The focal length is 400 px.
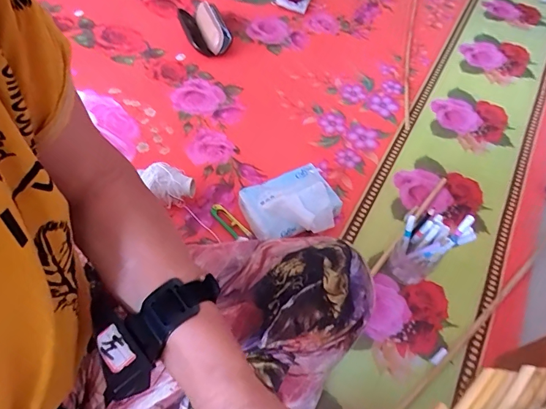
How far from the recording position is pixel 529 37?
1.017 metres

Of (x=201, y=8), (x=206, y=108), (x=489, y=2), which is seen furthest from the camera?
(x=489, y=2)

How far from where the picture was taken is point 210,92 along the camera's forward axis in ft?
2.659

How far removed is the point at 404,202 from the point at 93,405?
1.786 ft

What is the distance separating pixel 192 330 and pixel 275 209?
318 mm

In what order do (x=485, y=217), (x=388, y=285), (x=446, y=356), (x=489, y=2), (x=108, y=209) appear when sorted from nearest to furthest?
(x=108, y=209)
(x=446, y=356)
(x=388, y=285)
(x=485, y=217)
(x=489, y=2)

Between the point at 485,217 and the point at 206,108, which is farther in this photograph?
the point at 206,108

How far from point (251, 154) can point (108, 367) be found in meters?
0.482

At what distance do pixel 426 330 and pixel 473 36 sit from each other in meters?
0.782

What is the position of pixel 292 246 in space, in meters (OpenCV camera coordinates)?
(0.023, 0.048, 0.462)

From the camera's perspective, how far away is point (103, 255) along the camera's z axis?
33.8 cm

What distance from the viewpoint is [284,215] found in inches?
23.90

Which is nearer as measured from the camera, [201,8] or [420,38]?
[201,8]

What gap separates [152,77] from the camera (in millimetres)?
820

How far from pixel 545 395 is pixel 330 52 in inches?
30.81

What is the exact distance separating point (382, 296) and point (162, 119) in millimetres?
499

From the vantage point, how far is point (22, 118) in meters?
0.232

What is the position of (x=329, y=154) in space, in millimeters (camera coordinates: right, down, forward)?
(104, -92, 741)

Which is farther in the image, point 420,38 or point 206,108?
point 420,38

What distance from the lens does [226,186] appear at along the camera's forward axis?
68.2 cm

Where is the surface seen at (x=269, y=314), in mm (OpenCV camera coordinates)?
(-3, 113, 416)

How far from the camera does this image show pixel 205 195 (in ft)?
2.198

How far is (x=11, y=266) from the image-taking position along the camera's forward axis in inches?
9.45
